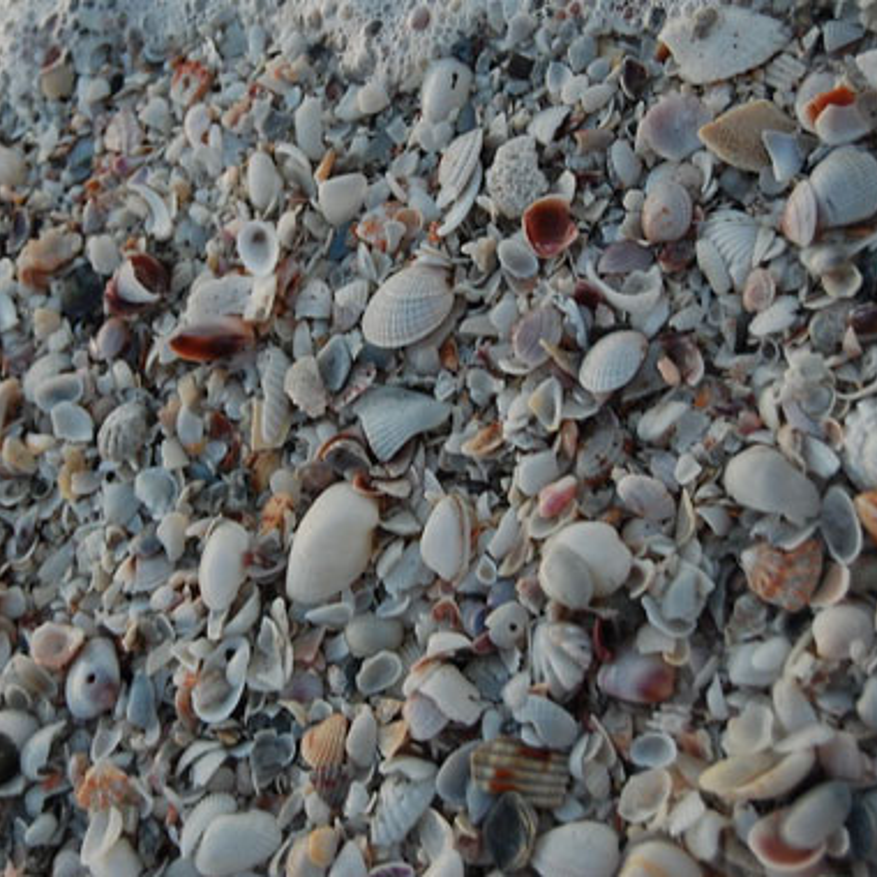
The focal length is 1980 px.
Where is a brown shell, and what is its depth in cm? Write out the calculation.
Position in the image: (520, 771)
Edges: (469, 755), (566, 785)
Size in pixels = sqrt((566 - 469)**2 + (785 - 755)**2) = 102 px
Actual size ~ 2.4 cm
Distance from the camera = focal length * actual size / size in pixels = 1980 * 2.4 / 102 = 46.6 cm
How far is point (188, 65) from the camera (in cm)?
58.1
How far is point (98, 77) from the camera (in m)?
0.592
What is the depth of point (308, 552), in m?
0.496
